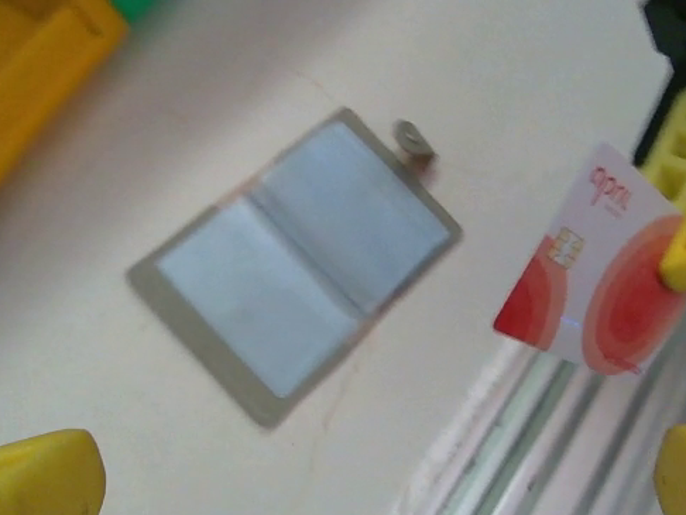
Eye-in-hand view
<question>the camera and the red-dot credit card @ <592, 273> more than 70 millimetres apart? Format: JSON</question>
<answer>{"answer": true}</answer>
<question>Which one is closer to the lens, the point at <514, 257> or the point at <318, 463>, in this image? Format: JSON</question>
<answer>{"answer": "point at <318, 463>"}</answer>
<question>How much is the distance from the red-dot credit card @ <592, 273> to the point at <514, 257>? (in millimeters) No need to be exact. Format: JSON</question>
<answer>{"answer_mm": 189}</answer>
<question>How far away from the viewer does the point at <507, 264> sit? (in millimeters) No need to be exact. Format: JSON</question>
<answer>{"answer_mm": 331}</answer>
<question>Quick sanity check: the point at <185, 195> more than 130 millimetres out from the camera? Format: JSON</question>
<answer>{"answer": true}</answer>
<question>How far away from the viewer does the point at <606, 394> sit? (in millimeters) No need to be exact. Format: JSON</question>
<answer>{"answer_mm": 322}</answer>
